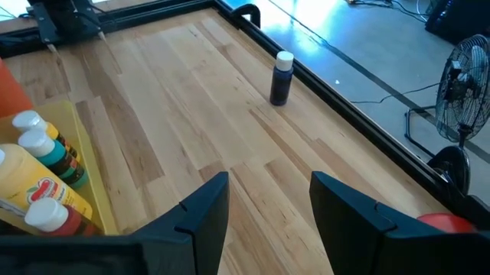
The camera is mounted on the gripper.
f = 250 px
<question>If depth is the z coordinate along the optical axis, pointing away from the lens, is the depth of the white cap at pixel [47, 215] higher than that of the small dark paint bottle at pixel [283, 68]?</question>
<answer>no</answer>
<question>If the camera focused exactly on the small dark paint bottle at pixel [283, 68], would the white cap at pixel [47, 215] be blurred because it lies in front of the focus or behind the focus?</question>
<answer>in front of the focus</answer>
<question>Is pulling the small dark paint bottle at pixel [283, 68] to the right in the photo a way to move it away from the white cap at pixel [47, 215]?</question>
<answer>yes</answer>
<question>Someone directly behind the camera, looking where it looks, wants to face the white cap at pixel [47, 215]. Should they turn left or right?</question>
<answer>left</answer>
